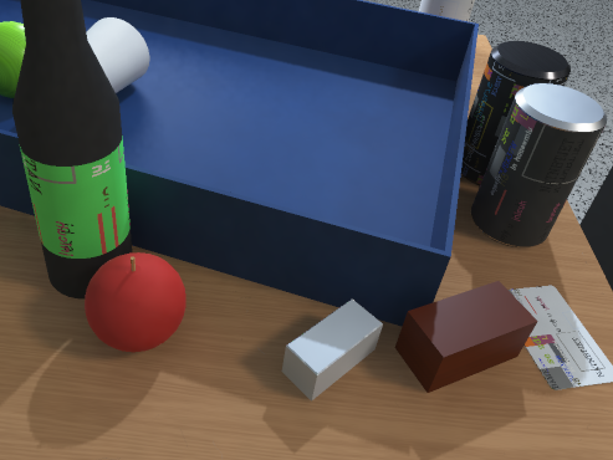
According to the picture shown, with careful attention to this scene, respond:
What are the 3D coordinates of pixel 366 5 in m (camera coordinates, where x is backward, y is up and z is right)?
(-0.686, 0.262, 0.070)

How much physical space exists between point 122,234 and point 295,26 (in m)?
0.43

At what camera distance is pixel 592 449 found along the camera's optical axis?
37.8 cm

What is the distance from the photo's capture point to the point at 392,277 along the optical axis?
402 mm

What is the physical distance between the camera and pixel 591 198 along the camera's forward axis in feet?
6.80

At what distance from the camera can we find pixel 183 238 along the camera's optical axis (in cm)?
43.3

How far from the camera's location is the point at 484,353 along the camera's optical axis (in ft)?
1.28

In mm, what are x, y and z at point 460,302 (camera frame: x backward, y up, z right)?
(-401, -48, 101)

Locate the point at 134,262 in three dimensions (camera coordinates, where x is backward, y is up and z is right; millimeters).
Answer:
(-354, -20, -103)

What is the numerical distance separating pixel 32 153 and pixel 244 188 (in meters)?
0.21

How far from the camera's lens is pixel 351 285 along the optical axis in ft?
1.37

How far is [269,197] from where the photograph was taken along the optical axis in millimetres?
513

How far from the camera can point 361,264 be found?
40.2 centimetres

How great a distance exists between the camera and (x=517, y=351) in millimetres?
416

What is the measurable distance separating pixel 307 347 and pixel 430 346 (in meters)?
0.08
